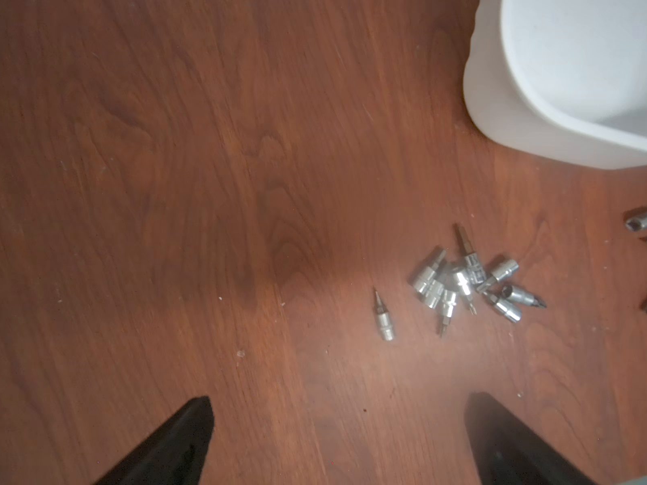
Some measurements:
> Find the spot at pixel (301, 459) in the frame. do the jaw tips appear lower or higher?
Higher
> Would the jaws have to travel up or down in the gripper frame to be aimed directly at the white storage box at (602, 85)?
Up
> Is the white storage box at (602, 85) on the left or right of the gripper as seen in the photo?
Right
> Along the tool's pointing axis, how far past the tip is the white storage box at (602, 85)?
162 millimetres
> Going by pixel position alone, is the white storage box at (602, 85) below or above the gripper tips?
Above
